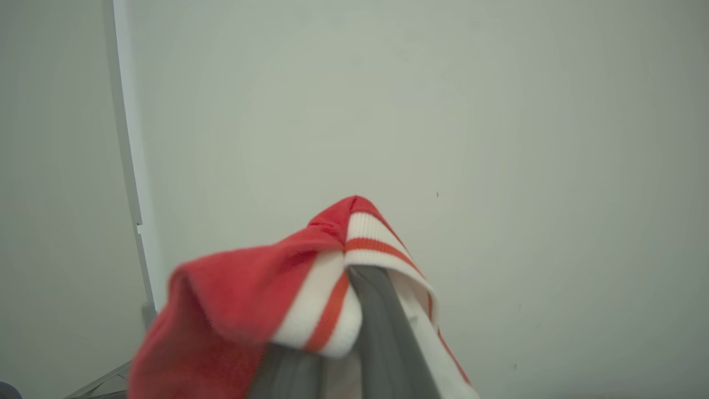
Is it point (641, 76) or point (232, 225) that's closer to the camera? point (641, 76)
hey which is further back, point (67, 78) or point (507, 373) point (67, 78)
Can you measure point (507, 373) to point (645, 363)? 217 mm
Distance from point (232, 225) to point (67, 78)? 546 mm
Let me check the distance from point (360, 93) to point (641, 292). 579 mm
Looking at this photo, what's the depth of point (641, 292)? 399 mm
